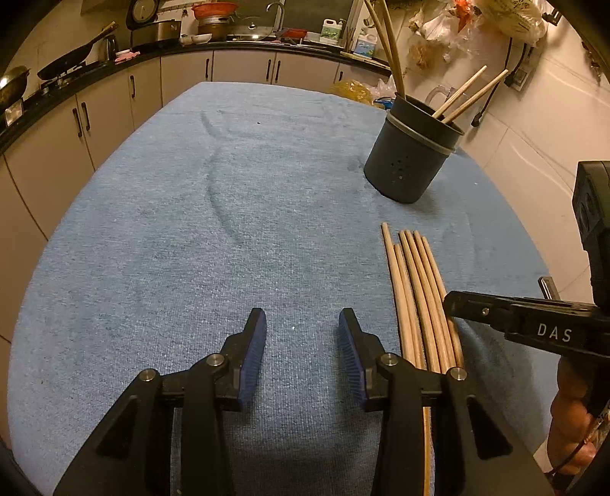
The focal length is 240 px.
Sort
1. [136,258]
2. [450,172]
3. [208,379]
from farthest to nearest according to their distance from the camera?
[450,172] > [136,258] > [208,379]

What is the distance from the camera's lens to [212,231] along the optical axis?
0.16 meters

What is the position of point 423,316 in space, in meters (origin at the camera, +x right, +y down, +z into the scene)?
(0.084, 0.043, 0.143)

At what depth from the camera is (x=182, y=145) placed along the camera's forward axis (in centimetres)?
21.8

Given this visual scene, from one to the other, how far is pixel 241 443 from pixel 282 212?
0.522 ft

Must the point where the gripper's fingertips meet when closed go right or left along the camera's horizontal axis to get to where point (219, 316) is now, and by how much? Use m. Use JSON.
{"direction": "left", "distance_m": 0.046}

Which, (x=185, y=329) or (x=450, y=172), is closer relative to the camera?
(x=185, y=329)

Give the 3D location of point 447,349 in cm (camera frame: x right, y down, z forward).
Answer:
(9.9, 6.6, 12.9)

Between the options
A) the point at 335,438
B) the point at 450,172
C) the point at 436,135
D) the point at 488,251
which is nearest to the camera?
the point at 335,438

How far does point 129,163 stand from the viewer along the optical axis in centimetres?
18.6

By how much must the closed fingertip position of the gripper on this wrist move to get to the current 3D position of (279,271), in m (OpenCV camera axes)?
(-0.015, -0.023, 0.019)

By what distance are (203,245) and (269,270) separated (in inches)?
1.90

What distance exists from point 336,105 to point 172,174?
1.209ft

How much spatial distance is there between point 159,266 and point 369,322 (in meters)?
0.14

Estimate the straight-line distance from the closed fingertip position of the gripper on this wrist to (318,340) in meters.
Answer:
0.02

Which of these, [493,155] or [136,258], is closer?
[136,258]

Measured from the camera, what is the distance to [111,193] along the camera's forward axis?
157 millimetres

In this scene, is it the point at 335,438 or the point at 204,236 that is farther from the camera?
the point at 204,236

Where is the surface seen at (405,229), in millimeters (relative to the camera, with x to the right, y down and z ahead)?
(96, -23, 205)

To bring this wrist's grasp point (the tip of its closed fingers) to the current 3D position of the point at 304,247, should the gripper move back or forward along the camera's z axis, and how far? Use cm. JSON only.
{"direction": "forward", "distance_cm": 3.5}

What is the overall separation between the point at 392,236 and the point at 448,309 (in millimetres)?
80

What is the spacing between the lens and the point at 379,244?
18.4 centimetres

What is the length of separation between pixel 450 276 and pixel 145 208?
0.27 metres

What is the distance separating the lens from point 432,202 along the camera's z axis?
25.2 cm

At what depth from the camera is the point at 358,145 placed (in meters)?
0.29

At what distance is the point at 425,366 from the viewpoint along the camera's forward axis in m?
0.12

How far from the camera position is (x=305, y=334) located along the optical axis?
128 mm
